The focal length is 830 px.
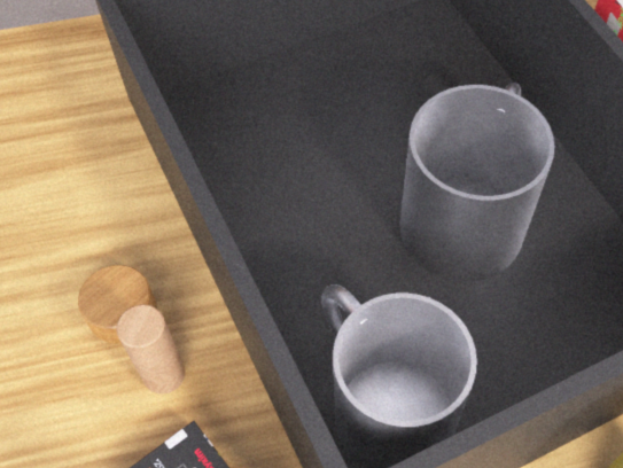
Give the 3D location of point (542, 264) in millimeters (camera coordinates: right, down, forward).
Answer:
(166, 22, 594)

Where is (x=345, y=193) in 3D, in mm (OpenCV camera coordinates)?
(26, -31, 631)

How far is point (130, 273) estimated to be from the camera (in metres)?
0.574

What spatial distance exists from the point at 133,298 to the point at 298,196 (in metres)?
0.147

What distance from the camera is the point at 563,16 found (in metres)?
0.580

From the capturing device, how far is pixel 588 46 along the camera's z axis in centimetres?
56.7

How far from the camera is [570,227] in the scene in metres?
0.609

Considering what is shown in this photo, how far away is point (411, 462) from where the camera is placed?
0.407 meters

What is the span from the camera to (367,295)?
0.586 meters

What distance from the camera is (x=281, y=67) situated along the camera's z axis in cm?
69.9

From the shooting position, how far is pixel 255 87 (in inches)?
27.08

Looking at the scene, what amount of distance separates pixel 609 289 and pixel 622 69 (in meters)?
0.153

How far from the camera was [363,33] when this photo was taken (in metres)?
0.716

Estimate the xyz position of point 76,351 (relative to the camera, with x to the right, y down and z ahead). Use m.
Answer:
(-0.160, 0.080, 0.575)
